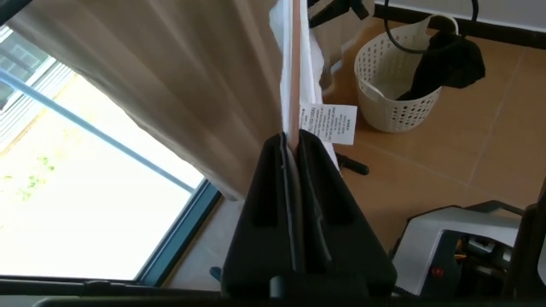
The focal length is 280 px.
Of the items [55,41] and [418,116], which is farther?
[418,116]

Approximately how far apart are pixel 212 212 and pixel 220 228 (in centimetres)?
10.4

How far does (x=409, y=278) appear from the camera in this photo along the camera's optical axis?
0.865 m

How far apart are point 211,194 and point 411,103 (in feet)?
3.315

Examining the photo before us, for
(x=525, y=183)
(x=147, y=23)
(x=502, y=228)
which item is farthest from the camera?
(x=525, y=183)

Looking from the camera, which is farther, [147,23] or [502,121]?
[502,121]

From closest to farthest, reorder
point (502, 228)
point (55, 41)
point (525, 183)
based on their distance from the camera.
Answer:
point (55, 41), point (502, 228), point (525, 183)

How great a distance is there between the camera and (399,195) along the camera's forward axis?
3.968ft

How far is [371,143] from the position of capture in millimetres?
1355

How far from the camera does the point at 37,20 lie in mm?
433

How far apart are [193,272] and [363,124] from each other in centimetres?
110.5

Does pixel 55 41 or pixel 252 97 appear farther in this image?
pixel 252 97

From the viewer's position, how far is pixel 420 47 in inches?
49.24

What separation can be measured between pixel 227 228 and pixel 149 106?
85.3cm

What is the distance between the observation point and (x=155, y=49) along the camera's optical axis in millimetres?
630

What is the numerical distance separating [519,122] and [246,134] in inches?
47.45

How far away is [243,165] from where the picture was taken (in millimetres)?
1176

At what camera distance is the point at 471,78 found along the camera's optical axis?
3.405 ft

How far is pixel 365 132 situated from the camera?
1.391 meters

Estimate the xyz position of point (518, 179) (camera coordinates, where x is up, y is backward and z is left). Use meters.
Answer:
(-0.107, -1.107, -1.014)

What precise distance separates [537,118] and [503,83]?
21.9cm

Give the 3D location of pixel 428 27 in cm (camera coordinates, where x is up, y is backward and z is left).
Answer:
(56.3, -122.6, -71.6)

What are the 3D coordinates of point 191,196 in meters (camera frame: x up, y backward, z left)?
(-0.226, -1.455, 0.404)
